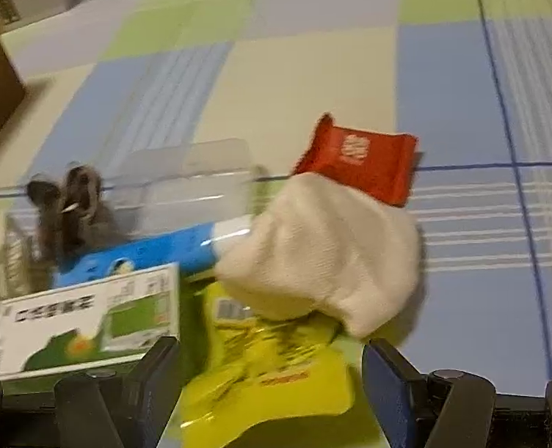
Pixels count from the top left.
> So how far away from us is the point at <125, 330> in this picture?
approximately 262mm
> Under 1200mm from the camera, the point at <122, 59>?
yes
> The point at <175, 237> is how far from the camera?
approximately 315mm
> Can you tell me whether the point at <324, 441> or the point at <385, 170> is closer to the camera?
the point at <324, 441>
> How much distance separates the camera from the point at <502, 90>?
approximately 363mm
